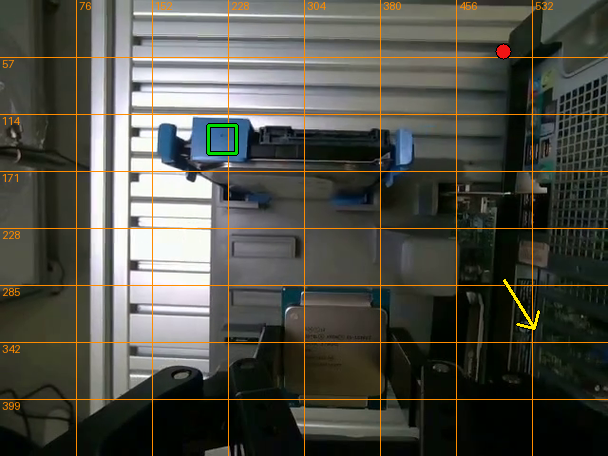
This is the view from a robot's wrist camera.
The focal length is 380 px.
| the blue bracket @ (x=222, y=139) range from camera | 17.0cm |
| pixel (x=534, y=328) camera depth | 30.7cm |
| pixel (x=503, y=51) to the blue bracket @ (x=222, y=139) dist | 27.9cm |
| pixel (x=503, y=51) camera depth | 31.7cm |
